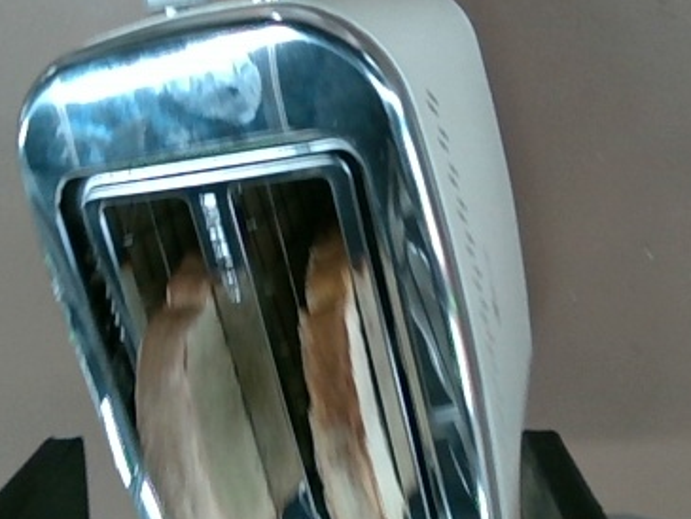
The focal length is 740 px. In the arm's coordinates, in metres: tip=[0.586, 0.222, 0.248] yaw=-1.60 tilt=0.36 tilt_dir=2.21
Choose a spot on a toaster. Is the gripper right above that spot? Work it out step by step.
Toaster: pixel (265, 175)
Spot straight below the gripper: (391, 293)
Error right in the picture ≈ -0.040 m
Error up in the picture ≈ 0.038 m
Picture right, in the arm's axes = (cos(yaw), sin(yaw)) = (cos(-1.60), sin(-1.60)) = (-0.029, -1.000)
Picture up, in the arm's axes = (-sin(yaw), cos(yaw)) = (1.000, -0.029)
Move = error right × picture right + error up × picture up = -0.040 × (-0.029, -1.000) + 0.038 × (1.000, -0.029) = (0.039, 0.039) m
New position = tip + move = (0.586, 0.222) + (0.039, 0.039) = (0.625, 0.261) m
Distance to move = √(0.039² + 0.039²) = 0.055 m
Lined up (within 0.02 m)? 0.055 ≥ 0.02, so no
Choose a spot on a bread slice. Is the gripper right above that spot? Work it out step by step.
Bread slice: pixel (354, 463)
Spot straight below the gripper: (391, 293)
Error right in the picture ≈ -0.009 m
Error up in the picture ≈ -0.057 m
Picture right, in the arm's axes = (cos(yaw), sin(yaw)) = (cos(-1.60), sin(-1.60)) = (-0.029, -1.000)
Picture up, in the arm's axes = (-sin(yaw), cos(yaw)) = (1.000, -0.029)
Move = error right × picture right + error up × picture up = -0.009 × (-0.029, -1.000) + (-0.057) × (1.000, -0.029) = (-0.057, 0.011) m
New position = tip + move = (0.586, 0.222) + (-0.057, 0.011) = (0.529, 0.233) m
Distance to move = √((-0.057)² + 0.011²) = 0.058 m
Lined up (within 0.02 m)? 0.058 ≥ 0.02, so no
